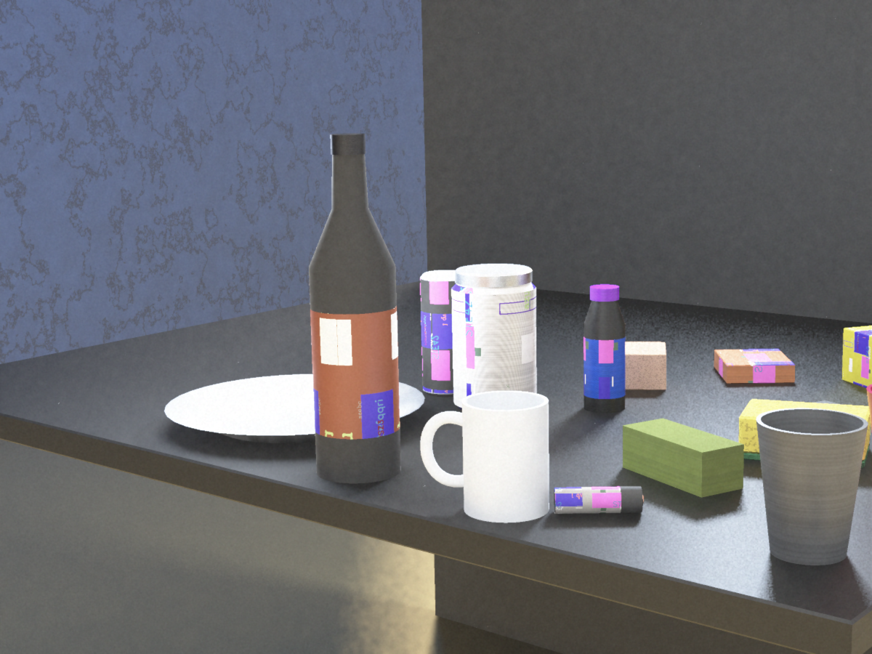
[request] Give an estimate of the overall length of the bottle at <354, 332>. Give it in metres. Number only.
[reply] 0.30
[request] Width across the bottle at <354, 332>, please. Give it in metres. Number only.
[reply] 0.07
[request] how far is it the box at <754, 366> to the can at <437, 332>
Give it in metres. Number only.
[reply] 0.36
